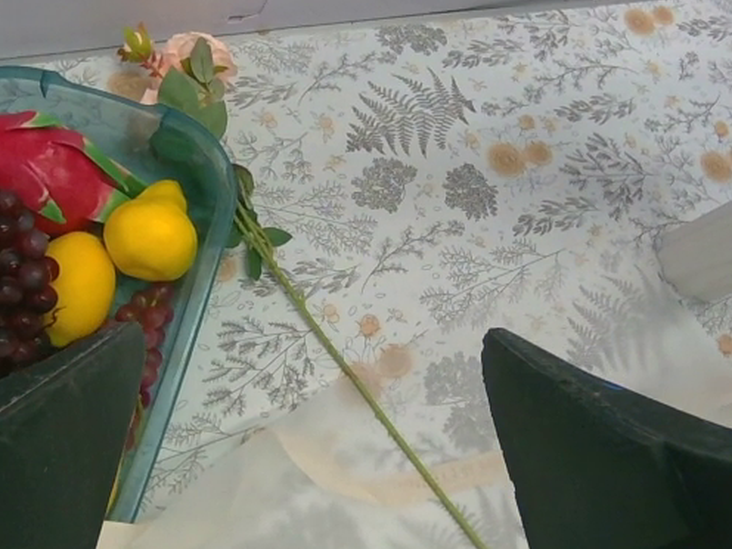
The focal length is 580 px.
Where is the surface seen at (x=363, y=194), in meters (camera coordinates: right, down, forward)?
(-0.003, -0.078, 0.566)

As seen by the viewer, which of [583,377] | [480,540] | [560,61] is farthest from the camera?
[560,61]

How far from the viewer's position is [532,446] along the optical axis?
11.9cm

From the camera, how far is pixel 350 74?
23.78 inches

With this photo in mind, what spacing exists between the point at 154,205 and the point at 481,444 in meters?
0.343

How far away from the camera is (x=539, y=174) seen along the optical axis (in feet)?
2.049

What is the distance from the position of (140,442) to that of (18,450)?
0.318 m

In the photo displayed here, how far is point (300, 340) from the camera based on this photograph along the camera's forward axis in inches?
19.89

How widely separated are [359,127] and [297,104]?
67 millimetres

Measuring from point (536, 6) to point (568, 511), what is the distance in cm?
72.3

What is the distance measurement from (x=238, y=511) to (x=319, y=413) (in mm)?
100

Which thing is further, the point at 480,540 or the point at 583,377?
the point at 480,540

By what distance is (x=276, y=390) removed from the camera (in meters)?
0.488

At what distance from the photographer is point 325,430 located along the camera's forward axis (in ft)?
1.599

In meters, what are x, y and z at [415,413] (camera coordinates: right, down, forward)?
(0.042, 0.121, 0.512)

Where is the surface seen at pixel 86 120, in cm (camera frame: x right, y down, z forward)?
(-22.6, -12.5, 44.8)

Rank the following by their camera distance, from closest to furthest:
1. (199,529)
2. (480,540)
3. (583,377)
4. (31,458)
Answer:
(31,458)
(583,377)
(199,529)
(480,540)

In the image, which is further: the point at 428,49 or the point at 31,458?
the point at 428,49

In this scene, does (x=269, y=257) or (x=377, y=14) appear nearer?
(x=269, y=257)

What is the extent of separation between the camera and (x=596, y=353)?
0.576 meters

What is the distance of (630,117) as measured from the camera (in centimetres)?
68.1

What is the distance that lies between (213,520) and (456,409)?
22.6cm

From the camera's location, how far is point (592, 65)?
69.2 centimetres
